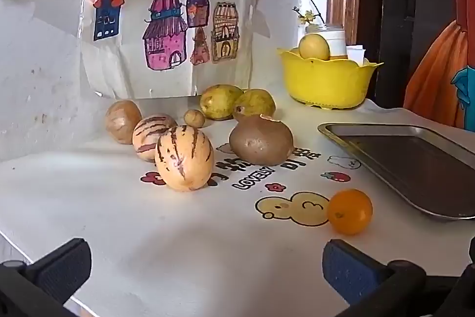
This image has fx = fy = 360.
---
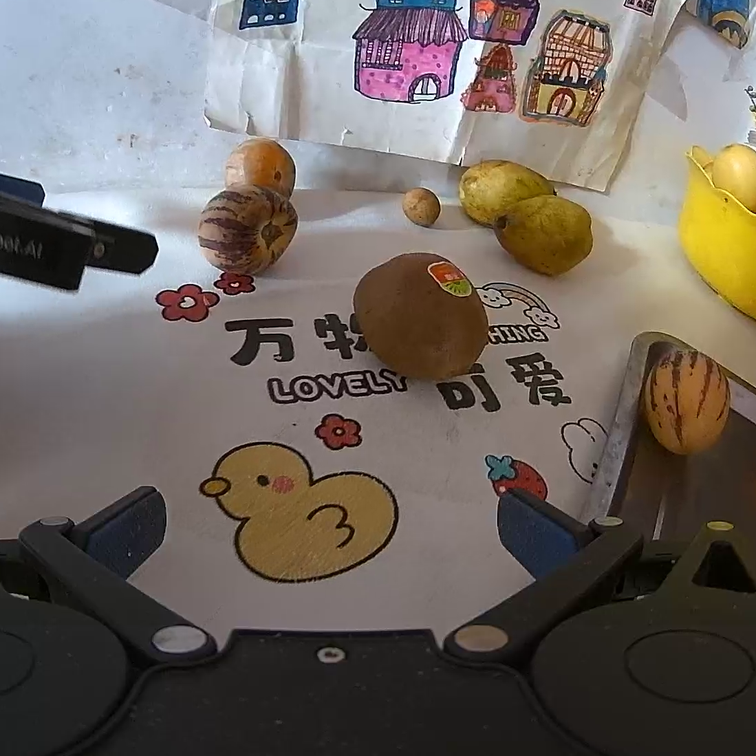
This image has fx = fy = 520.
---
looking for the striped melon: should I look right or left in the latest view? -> right
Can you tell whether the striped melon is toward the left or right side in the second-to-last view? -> left
